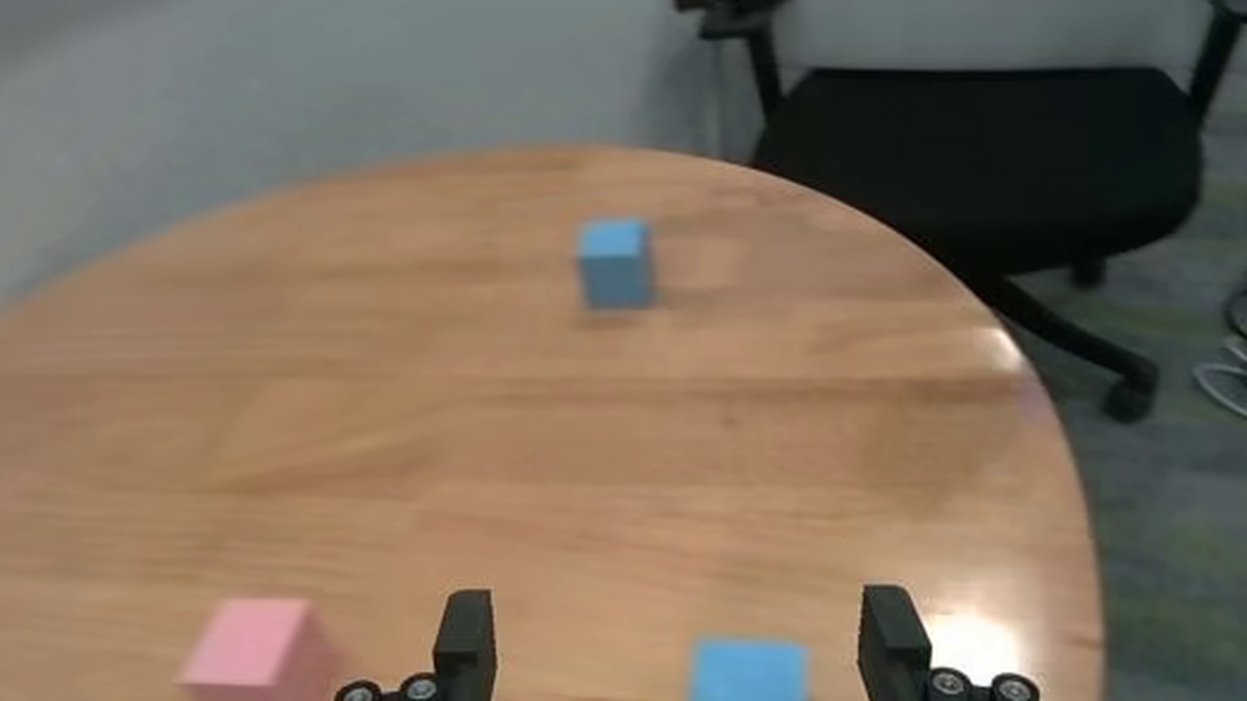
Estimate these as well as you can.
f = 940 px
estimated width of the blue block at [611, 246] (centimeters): 3.4
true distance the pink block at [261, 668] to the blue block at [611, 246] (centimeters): 23.4
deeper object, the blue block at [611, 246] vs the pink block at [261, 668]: blue block
